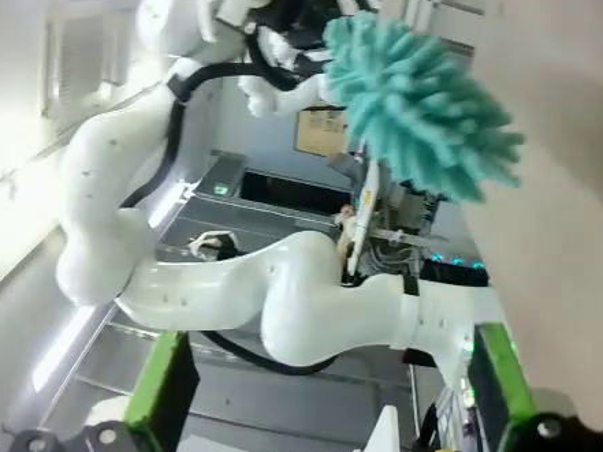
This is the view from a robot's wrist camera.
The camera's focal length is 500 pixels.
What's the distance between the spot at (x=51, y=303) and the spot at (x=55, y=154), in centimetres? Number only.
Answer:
91
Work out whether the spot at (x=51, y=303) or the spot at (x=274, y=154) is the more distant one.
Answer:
spot at (x=274, y=154)
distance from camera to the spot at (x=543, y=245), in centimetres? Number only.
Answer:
42
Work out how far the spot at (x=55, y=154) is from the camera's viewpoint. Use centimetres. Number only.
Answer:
255
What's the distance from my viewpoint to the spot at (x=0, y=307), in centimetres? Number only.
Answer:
225
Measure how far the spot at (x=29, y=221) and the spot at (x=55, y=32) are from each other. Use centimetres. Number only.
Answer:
103
